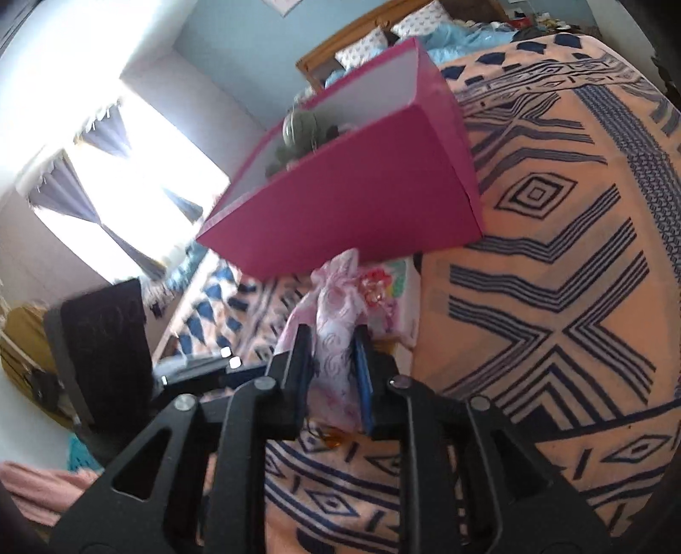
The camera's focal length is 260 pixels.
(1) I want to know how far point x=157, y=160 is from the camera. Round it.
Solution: Roughly 205cm.
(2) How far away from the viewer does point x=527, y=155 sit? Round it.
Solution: Looks like 16cm.
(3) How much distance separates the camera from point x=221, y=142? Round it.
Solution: Roughly 234cm.
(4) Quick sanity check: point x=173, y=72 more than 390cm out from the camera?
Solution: no
